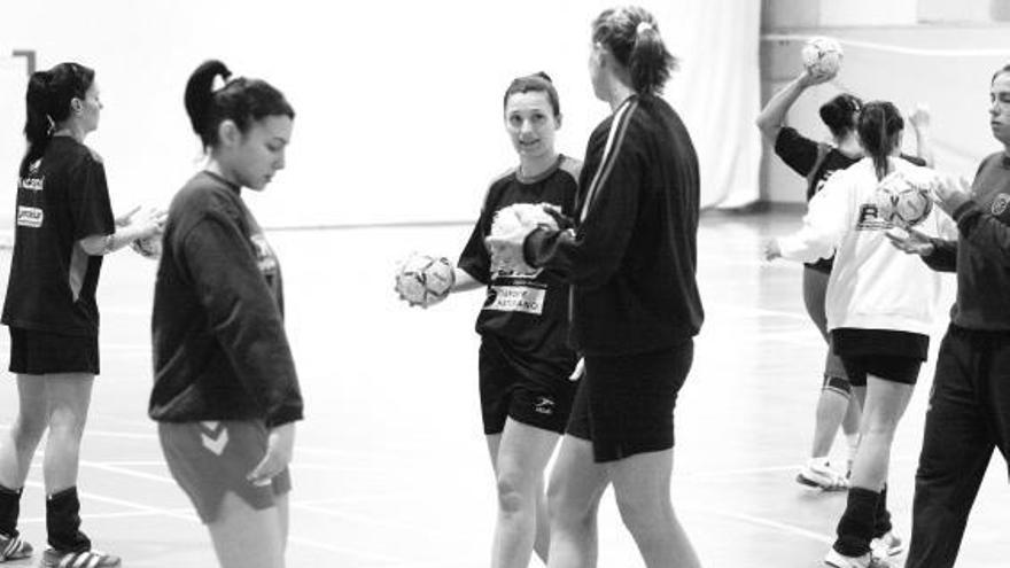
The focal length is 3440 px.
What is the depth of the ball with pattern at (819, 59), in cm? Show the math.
Edges: (801, 56), (843, 56)
Actual size ~ 19.2 cm
Size in the image = 843 - 801 = 42 px
Depth = focal length * actual size / size in the image = 3440 * 19.2 / 42 = 1572.6 cm
